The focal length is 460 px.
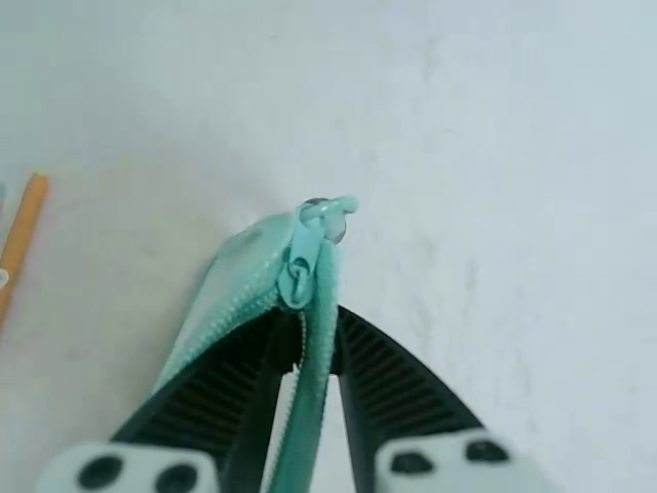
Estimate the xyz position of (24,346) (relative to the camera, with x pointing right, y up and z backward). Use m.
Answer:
(-0.191, -0.060, -0.281)

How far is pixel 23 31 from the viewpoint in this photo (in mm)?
287

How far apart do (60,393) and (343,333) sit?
23.9 centimetres

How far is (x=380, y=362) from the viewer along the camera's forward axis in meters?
0.111

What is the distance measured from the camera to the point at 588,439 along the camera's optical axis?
0.961ft

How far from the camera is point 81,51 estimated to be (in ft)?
0.947

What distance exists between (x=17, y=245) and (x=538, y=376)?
0.326 metres

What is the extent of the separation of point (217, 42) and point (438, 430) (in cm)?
28.1

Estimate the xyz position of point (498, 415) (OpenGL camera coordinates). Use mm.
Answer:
(101, -106, -293)

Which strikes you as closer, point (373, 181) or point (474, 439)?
point (474, 439)

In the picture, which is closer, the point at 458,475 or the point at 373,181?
the point at 458,475

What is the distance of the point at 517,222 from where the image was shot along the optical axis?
0.300 m

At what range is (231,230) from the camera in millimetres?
290

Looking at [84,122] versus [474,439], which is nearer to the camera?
[474,439]

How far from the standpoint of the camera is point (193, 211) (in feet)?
0.948

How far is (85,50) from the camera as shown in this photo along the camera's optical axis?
289mm

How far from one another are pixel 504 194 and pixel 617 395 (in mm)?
146
